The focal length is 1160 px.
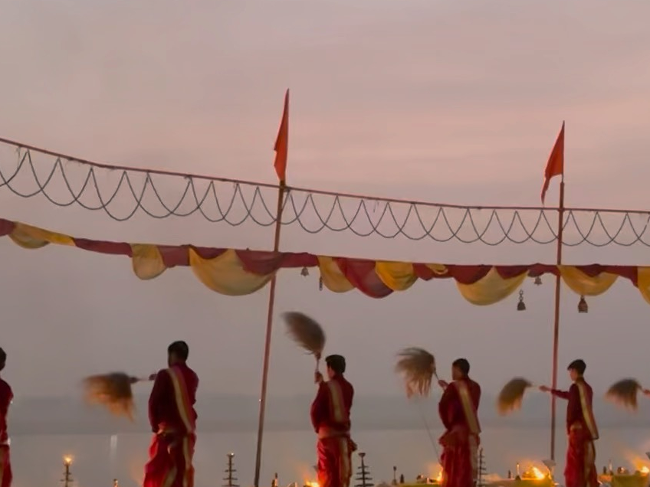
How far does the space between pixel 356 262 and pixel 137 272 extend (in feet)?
7.03

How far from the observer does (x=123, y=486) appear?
11.6 metres

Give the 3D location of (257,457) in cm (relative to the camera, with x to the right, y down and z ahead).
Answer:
(-59, 191, 1045)

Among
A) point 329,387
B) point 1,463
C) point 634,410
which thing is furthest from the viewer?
point 634,410

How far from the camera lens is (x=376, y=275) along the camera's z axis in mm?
11009

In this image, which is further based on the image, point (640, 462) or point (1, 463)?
point (640, 462)

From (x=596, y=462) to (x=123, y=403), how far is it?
15.6ft

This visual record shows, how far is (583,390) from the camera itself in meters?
10.6

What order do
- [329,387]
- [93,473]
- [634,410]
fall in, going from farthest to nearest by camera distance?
[93,473] → [634,410] → [329,387]

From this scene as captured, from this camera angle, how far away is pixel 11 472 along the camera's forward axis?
8.10 m

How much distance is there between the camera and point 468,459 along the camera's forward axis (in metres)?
10.0

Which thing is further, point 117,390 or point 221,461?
point 221,461

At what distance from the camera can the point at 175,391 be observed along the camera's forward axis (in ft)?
27.7

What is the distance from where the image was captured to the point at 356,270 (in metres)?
10.9

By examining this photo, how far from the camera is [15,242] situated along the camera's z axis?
29.0ft

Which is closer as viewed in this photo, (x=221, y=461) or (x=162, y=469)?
(x=162, y=469)

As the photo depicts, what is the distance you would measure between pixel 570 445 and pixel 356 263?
2.61 m

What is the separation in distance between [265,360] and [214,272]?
41.7 inches

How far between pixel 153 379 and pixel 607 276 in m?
5.63

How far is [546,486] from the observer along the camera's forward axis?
1151 centimetres

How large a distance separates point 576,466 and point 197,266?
3932mm

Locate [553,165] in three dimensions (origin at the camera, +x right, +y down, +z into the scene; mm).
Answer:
(2589, -883, 13017)

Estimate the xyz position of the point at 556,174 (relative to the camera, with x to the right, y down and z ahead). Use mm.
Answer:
(2625, -788, 13023)
